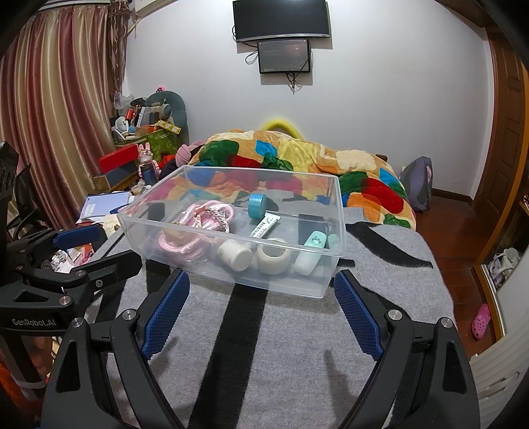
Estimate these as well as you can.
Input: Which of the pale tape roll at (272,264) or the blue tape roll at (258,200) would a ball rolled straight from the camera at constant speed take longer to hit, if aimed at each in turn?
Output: The blue tape roll
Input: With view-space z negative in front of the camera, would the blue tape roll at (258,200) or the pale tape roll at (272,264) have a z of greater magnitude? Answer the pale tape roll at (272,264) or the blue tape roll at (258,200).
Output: The blue tape roll
